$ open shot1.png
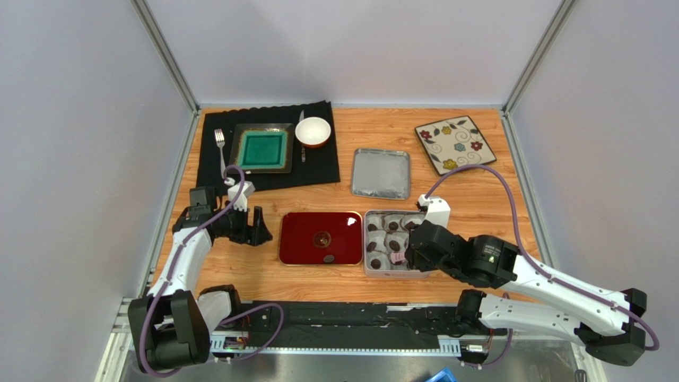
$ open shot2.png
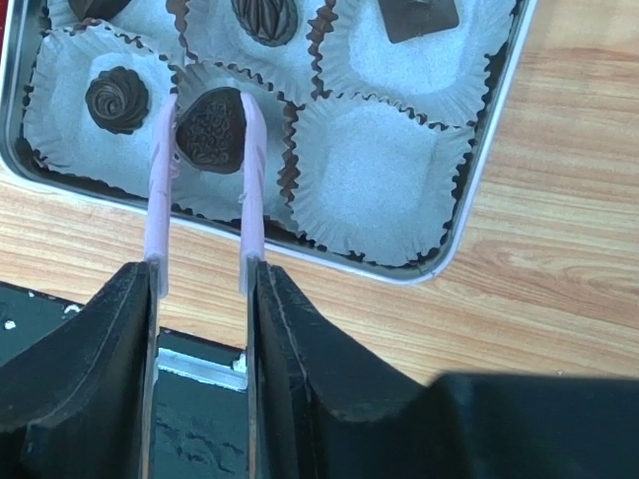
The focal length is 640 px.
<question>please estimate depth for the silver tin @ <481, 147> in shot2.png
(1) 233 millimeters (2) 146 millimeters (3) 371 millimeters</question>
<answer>1</answer>
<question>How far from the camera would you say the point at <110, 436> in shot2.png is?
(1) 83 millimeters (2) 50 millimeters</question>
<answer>1</answer>
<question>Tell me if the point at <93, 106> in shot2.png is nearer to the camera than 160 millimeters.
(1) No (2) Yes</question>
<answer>1</answer>
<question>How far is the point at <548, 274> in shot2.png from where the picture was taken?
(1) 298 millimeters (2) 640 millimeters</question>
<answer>1</answer>
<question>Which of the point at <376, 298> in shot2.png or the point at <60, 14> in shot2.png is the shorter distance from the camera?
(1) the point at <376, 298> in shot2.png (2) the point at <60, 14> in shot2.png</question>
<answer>2</answer>
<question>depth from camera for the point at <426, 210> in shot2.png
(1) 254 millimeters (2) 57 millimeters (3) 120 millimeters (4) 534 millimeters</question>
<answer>1</answer>
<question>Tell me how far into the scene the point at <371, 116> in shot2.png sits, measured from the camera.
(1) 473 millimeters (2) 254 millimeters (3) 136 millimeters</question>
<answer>2</answer>
